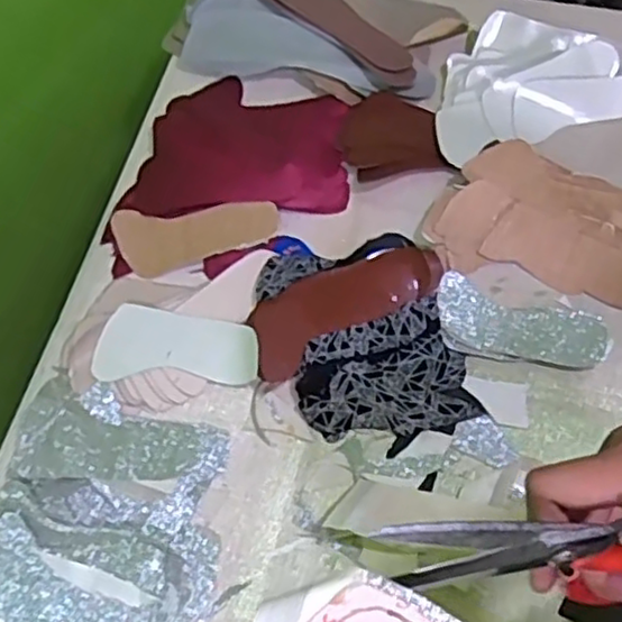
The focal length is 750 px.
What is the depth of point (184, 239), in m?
0.771
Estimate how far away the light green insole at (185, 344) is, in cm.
71.6
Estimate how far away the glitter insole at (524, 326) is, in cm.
73.4
